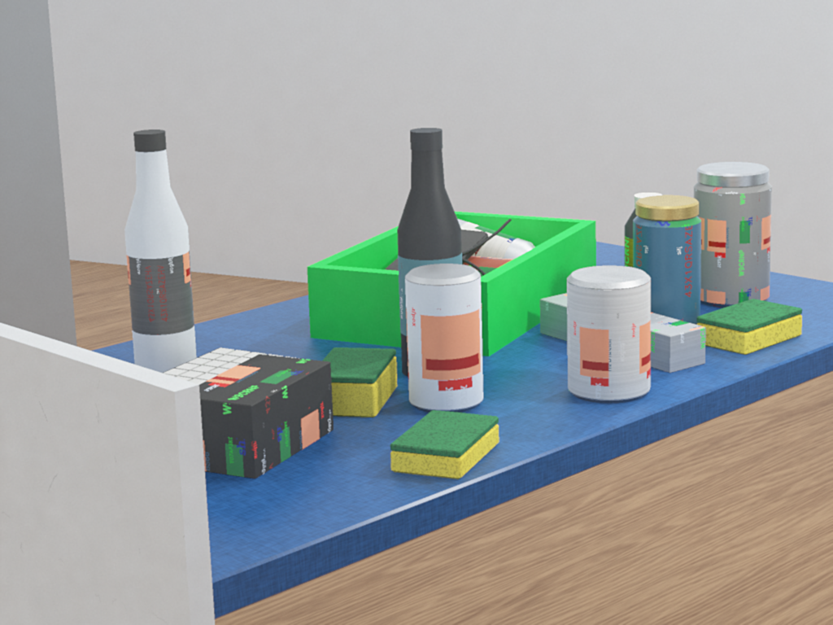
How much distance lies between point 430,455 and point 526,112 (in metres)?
3.079

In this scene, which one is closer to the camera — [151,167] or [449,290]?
[449,290]

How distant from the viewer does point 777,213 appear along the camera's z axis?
4154 millimetres

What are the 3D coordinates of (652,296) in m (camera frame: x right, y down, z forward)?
(0.232, -0.016, 1.723)

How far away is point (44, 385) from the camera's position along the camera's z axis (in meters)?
1.260

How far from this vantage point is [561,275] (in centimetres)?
187.2

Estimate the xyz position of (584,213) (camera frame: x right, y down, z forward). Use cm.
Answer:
(42.0, -24.7, 438.5)

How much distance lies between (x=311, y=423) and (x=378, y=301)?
0.993 feet

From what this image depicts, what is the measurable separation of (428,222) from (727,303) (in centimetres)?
40.7

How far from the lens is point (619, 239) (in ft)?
14.298

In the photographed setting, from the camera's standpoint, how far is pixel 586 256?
1.934m

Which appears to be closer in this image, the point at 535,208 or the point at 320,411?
the point at 320,411

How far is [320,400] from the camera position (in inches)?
58.36

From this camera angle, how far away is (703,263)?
1.859m

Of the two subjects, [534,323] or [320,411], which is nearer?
[320,411]

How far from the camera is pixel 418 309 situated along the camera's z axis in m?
1.524

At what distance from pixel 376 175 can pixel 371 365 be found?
3102 millimetres

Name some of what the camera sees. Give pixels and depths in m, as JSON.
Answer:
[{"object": "bottle", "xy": [158, 263], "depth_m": 1.658}, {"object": "box", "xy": [263, 413], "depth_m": 1.400}]
